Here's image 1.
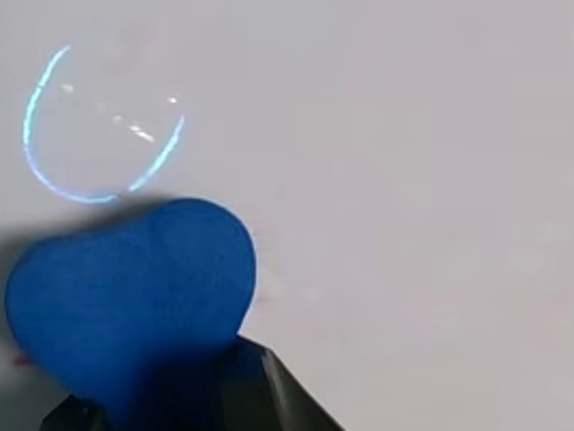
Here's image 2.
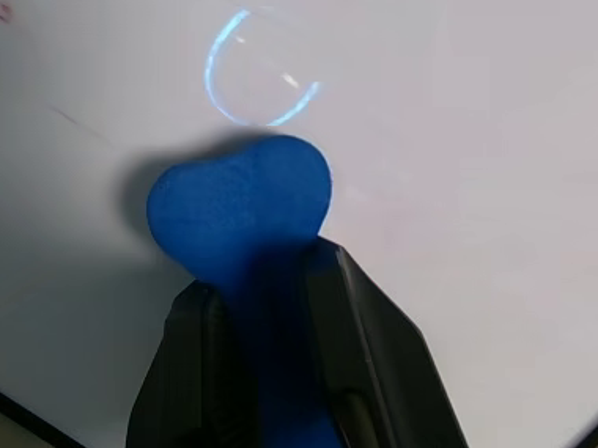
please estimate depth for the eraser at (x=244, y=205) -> about 123 millimetres
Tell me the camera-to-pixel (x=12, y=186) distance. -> about 143 millimetres
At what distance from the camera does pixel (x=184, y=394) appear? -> about 97 millimetres
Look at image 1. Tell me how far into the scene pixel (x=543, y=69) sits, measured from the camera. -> about 155 millimetres
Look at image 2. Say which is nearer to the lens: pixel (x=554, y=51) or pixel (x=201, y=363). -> pixel (x=201, y=363)
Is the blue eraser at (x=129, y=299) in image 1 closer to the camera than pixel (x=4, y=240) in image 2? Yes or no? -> yes
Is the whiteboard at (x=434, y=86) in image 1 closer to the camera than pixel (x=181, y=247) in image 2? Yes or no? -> no
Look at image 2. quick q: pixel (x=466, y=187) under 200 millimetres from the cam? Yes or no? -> yes
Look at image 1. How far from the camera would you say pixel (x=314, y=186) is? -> about 150 millimetres
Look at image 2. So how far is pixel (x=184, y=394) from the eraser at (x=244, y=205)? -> about 41 millimetres
